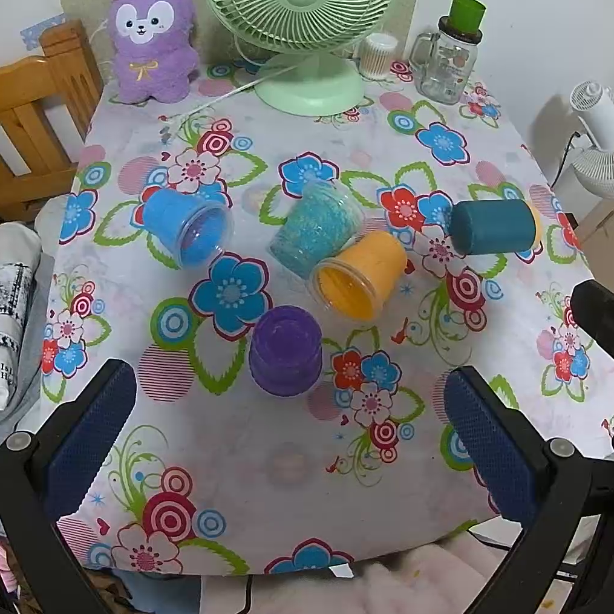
Measuring each object's horizontal distance from the right edge of the image, which is farther, the orange cup at (362, 277) or the purple plush toy?
the purple plush toy
In a horizontally flipped copy of this image, which side of the purple plush toy would the orange cup at (362, 277) be on, left or right?
left
With y measured downward from the top of the image, whose center has the lower y number, the purple cup at (285, 343) or the purple plush toy?
the purple plush toy
If the photo were rotated 90 degrees clockwise, which would be further right: the orange cup at (362, 277) or the purple plush toy?
the purple plush toy
